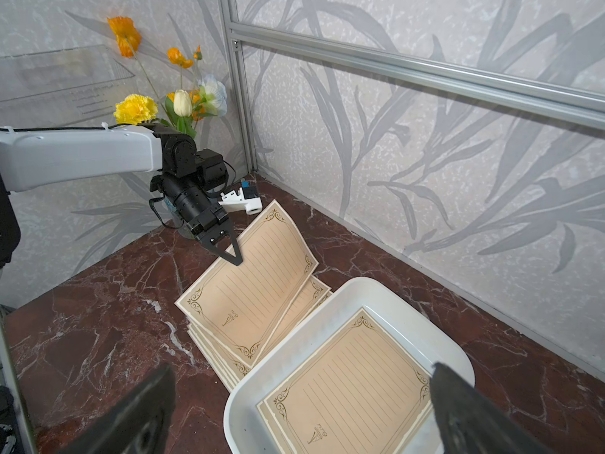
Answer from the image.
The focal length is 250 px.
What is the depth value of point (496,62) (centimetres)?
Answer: 38.5
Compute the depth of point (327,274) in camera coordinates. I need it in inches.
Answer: 24.1
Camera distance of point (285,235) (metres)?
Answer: 0.531
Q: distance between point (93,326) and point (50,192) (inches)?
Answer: 11.4
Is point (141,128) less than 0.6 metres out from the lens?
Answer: Yes.
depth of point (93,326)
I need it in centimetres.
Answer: 52.2
